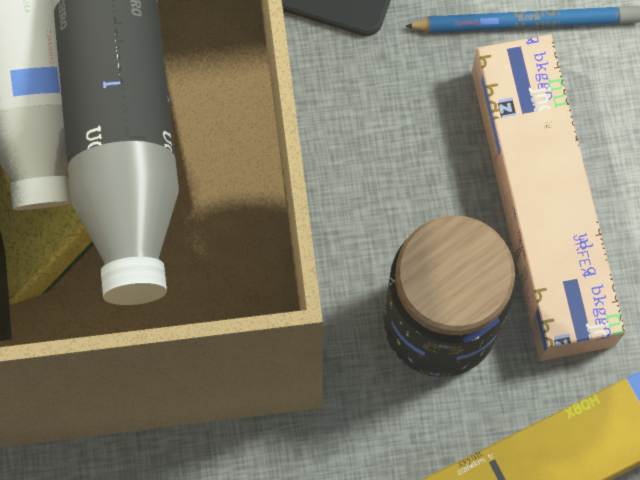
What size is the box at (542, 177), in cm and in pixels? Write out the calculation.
Real span ≈ 18.4 cm
Opposite edges: (510, 42), (583, 352)
Span in the image = √((583 - 510)² + (352 - 42)²) = 318 px
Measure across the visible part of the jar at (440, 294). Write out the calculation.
Real span ≈ 6.4 cm
Opposite edges: (388, 286), (510, 306)
Span in the image = √((510 - 388)² + (306 - 286)²) = 124 px
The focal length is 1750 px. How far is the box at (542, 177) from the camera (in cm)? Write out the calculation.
Depth = focal length · real span / span in the image = 1750 · 18.4 / 318 = 101.3 cm
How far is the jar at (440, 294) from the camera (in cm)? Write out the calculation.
Depth = focal length · real span / span in the image = 1750 · 6.4 / 124 = 90.3 cm
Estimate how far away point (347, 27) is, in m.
1.048
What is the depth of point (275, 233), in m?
1.018
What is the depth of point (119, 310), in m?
1.005
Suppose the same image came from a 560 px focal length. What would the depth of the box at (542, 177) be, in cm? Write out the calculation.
Depth = focal length · real span / span in the image = 560 · 18.4 / 318 = 32.4 cm
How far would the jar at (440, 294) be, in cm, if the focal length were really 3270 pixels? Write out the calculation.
Depth = focal length · real span / span in the image = 3270 · 6.4 / 124 = 168.8 cm
